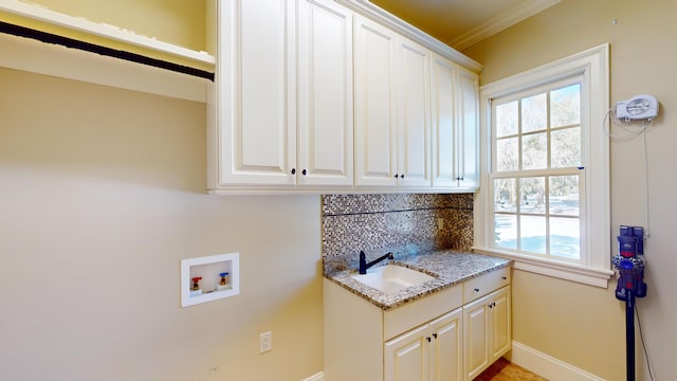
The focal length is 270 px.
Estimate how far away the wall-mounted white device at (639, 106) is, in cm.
152.0
